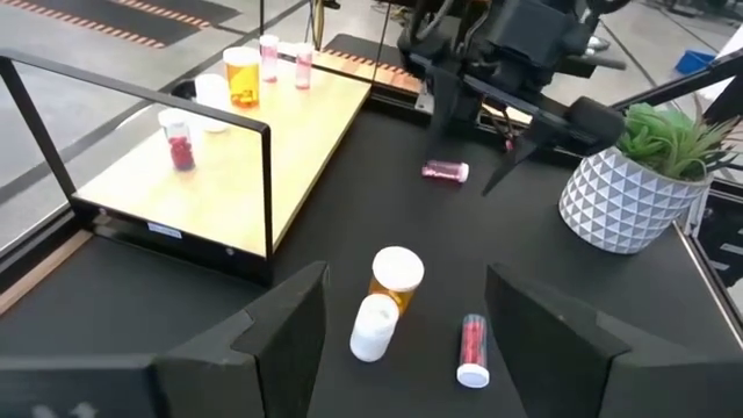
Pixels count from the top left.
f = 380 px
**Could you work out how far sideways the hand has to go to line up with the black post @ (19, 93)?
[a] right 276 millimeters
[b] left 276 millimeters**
b

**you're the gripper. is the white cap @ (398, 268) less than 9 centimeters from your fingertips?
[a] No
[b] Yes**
a

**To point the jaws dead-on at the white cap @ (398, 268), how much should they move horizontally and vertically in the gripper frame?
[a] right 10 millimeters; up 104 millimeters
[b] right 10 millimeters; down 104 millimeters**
b

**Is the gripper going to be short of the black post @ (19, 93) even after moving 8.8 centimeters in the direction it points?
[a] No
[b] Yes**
b

